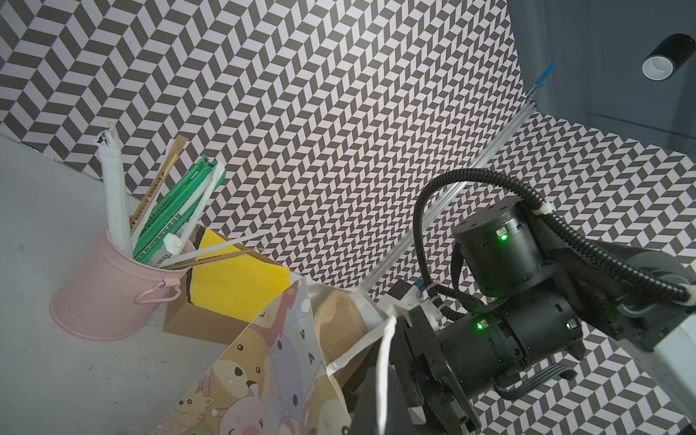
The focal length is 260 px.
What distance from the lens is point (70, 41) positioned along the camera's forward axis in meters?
0.47

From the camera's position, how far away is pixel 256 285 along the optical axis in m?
0.54

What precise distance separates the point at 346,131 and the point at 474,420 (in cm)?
63.4

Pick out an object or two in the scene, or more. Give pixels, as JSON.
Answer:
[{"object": "cartoon-printed paper bag", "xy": [265, 382]}]

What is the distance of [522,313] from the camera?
186mm

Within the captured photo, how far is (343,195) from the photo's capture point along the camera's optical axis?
0.79 metres

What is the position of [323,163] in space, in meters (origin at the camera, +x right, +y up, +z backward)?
(-0.058, 0.132, -0.714)

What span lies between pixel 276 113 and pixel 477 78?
604 mm

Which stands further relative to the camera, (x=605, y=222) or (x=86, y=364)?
(x=605, y=222)

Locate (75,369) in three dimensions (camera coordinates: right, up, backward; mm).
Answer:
(-288, -151, -296)

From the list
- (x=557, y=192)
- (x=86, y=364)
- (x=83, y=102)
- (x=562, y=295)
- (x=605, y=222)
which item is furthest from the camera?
(x=557, y=192)

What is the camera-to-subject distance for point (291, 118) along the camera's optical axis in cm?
63.4

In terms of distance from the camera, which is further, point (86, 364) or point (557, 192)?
point (557, 192)

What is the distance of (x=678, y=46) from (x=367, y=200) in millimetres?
1913

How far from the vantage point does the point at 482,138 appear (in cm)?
89.7

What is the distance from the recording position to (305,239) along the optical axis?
800 millimetres

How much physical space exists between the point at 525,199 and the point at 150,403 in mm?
444

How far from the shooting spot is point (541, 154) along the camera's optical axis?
2.510ft
